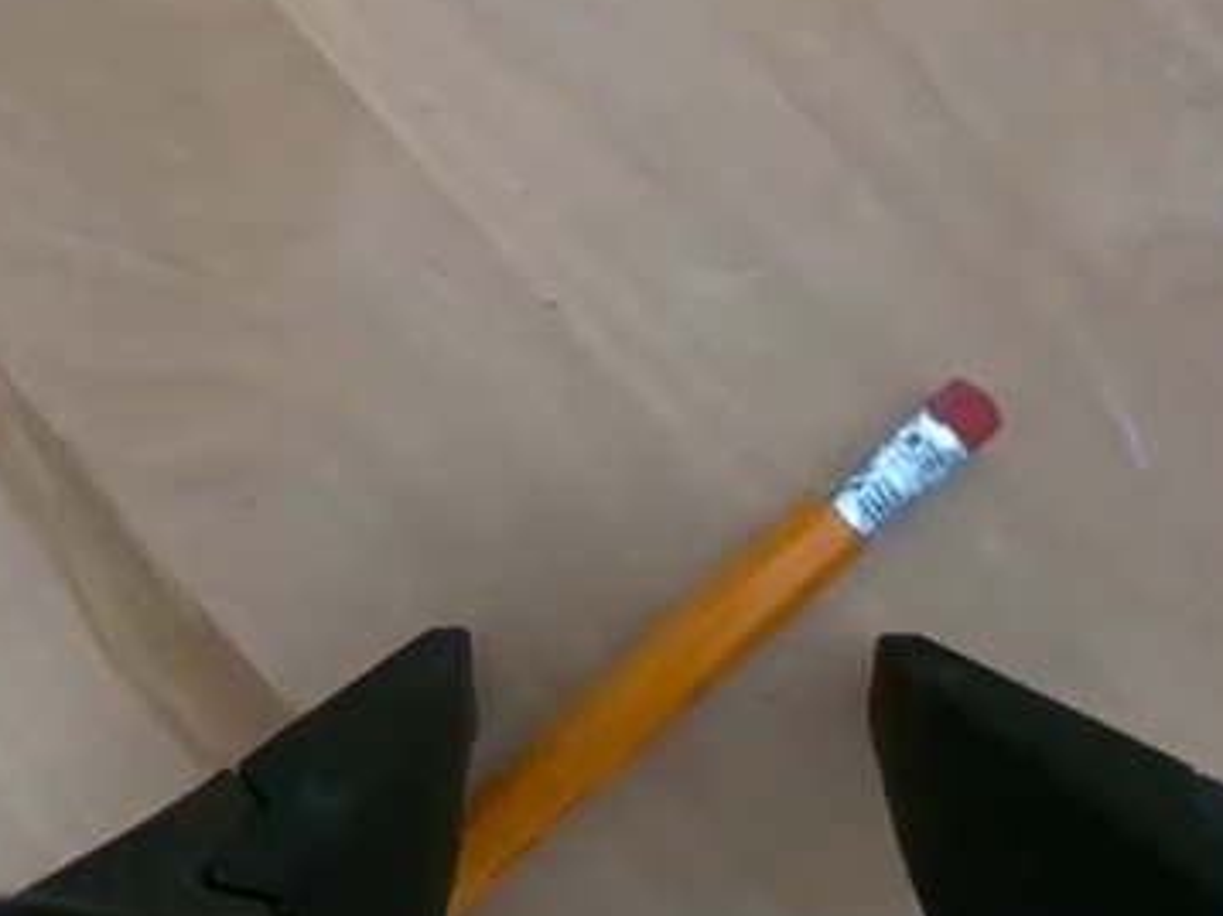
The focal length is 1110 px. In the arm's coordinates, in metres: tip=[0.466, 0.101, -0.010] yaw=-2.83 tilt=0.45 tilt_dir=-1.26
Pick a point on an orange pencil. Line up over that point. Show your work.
Orange pencil: pixel (736, 613)
Spot straight below the gripper: (668, 672)
Error right in the image ≈ 0.006 m
Error up in the image ≈ 0.005 m
Image right, in the arm's axes = (cos(yaw), sin(yaw)) = (cos(-2.83), sin(-2.83)) = (-0.952, -0.307)
Image up, in the arm's axes = (-sin(yaw), cos(yaw)) = (0.307, -0.952)
Move = error right × image right + error up × image up = 0.006 × (-0.952, -0.307) + 0.005 × (0.307, -0.952) = (-0.004, -0.007) m
Target = tip + move = (0.466, 0.101) + (-0.004, -0.007) = (0.462, 0.094) m
Distance to move = √((-0.004)² + (-0.007)²) = 0.008 m
Lined up before moving (within 0.02 m)? 0.008 < 0.02, so yes
